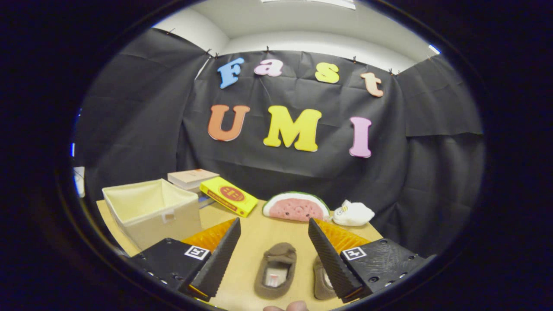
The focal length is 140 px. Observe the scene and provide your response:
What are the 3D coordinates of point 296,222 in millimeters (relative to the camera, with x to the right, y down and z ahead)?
(69, 327, 551)

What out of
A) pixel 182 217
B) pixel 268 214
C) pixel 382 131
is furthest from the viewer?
pixel 382 131

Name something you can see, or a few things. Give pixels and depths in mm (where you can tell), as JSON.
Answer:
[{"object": "counter", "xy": [255, 229], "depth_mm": 465}, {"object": "watermelon-slice toy", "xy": [296, 207], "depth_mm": 559}, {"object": "cream fabric storage box", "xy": [151, 211]}, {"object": "book", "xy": [192, 178], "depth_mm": 615}, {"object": "yellow box", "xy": [228, 196], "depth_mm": 577}, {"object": "brown shoe", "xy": [275, 269]}]

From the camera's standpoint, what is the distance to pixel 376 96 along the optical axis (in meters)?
0.753

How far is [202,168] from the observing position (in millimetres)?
951

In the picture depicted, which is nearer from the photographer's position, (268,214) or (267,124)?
(268,214)

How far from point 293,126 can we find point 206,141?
664 millimetres

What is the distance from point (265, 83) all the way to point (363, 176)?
3.410ft

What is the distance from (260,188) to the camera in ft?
2.961

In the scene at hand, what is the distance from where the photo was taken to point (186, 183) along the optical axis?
0.529m

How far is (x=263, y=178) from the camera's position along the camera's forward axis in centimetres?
89.9

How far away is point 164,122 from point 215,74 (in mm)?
654

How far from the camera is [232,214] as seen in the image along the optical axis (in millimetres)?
551

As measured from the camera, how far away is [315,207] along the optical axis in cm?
55.1

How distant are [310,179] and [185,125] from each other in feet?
3.561

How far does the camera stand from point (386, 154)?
76.0 cm

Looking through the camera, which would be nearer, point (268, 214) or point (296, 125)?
point (268, 214)

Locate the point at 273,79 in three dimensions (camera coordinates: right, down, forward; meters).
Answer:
(-0.055, -0.672, 0.889)
